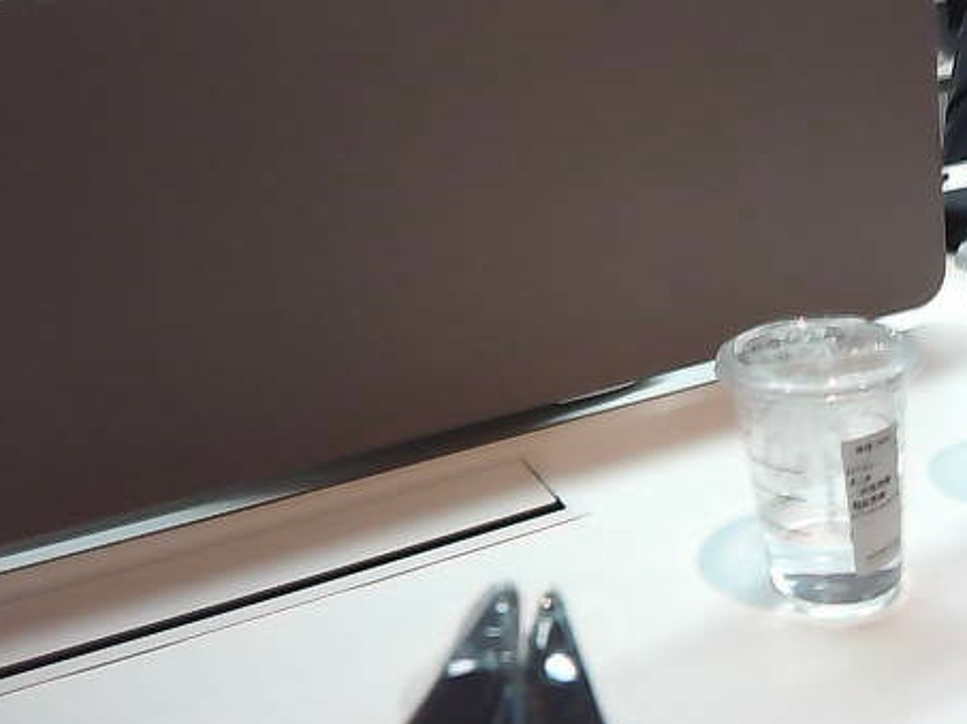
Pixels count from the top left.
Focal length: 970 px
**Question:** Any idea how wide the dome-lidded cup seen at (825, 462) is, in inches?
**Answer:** 2.8 inches.

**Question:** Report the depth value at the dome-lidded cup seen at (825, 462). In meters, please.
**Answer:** 0.451 meters.

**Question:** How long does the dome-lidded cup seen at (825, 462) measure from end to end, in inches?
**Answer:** 5.5 inches.

